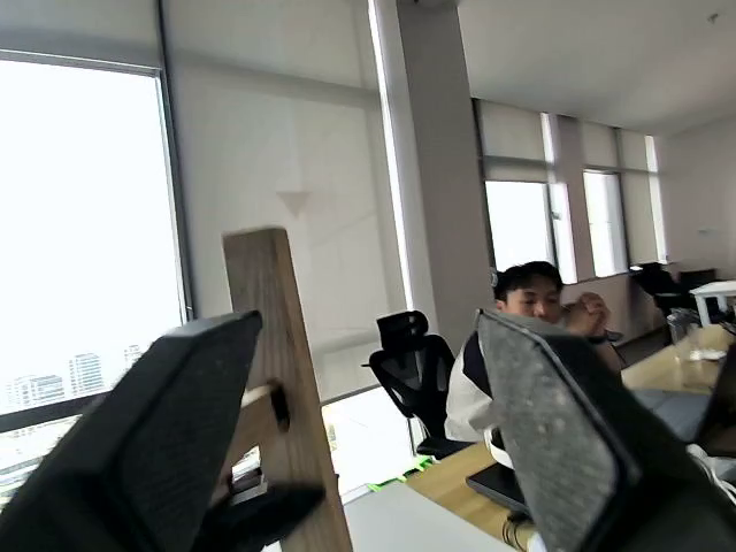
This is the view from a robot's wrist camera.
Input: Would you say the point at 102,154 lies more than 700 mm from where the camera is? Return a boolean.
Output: True
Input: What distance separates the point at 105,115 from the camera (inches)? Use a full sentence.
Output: The distance between the lens and the point at 105,115 is 52.5 in.
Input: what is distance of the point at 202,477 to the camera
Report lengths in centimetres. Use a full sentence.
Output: The camera sees the point at 202,477 at a depth of 7.2 cm.
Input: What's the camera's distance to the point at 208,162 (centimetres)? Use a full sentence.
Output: The distance between the lens and the point at 208,162 is 149.9 cm.
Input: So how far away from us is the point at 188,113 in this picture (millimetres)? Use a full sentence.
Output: From the viewpoint of this photo, the point at 188,113 is 1465 mm away.
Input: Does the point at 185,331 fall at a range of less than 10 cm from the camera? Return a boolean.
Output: True
